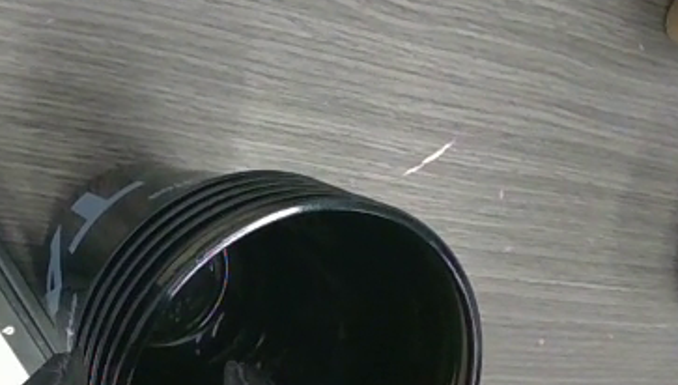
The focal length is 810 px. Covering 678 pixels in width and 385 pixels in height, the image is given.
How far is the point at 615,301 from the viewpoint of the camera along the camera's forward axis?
0.410 meters

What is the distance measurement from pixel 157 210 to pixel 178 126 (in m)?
0.113

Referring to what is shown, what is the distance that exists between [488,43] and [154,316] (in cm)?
22.6

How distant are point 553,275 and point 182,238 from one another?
26.2 cm

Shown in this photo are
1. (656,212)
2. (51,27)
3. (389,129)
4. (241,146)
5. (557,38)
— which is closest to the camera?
(51,27)

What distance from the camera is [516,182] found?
1.178ft

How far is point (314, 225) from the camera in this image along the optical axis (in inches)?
8.10

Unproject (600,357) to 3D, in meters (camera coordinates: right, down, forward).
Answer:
(0.122, 0.080, 0.412)

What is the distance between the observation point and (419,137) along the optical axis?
0.327m

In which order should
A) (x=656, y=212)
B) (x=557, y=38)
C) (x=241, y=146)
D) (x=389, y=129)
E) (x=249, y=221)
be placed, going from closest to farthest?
1. (x=249, y=221)
2. (x=241, y=146)
3. (x=389, y=129)
4. (x=557, y=38)
5. (x=656, y=212)

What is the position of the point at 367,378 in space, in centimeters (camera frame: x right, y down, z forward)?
(0.7, 4.7, 20.6)

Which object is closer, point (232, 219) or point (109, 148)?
point (232, 219)

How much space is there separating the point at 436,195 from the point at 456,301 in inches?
6.09

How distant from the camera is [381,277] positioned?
19.9 centimetres

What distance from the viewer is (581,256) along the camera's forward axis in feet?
1.281

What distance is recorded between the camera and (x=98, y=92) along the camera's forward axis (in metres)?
0.254

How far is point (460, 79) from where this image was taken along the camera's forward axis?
0.333 meters

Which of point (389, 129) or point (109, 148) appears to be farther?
point (389, 129)

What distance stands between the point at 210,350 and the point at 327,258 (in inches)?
1.89

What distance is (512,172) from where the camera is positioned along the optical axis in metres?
0.357

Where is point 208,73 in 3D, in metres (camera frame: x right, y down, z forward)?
(-0.044, -0.040, 0.274)

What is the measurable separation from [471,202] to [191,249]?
0.214m

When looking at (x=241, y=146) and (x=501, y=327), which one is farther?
(x=501, y=327)
